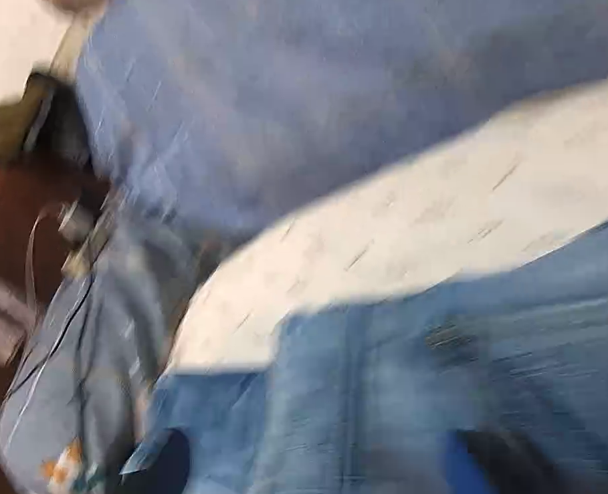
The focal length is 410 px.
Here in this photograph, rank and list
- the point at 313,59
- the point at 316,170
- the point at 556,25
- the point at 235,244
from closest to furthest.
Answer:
the point at 556,25, the point at 313,59, the point at 316,170, the point at 235,244

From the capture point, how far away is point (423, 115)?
0.385m

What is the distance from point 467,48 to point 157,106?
0.425m

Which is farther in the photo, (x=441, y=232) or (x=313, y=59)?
(x=313, y=59)

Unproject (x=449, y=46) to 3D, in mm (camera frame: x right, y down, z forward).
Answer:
(131, -194, 337)

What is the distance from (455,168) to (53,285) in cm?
80.9

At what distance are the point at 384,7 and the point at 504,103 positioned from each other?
0.146 meters

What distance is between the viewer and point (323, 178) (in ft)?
1.582

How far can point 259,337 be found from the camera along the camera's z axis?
0.377m

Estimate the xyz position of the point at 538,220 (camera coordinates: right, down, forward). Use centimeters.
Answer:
(15.2, -2.3, 23.9)

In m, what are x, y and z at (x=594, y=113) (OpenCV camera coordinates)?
(0.226, -0.118, 0.256)

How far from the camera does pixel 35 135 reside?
82.0 centimetres

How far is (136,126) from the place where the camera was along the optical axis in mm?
601

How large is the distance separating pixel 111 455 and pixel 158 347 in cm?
15.7

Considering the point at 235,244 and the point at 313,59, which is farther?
the point at 235,244

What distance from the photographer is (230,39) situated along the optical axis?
44.8 centimetres

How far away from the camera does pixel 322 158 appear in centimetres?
47.0

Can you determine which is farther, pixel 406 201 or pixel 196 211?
pixel 196 211

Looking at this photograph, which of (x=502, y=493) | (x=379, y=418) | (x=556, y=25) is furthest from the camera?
(x=556, y=25)

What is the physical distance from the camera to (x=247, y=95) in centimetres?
47.5

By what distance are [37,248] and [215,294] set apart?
55.3cm

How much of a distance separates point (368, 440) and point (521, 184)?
0.213 metres

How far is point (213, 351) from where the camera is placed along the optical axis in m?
0.424
